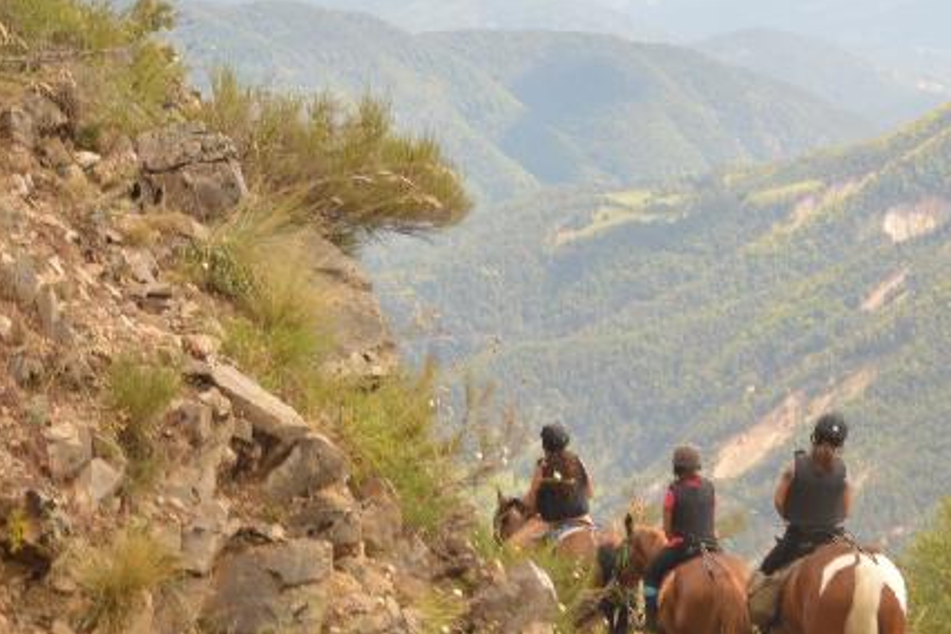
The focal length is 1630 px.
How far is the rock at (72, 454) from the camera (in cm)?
755.7
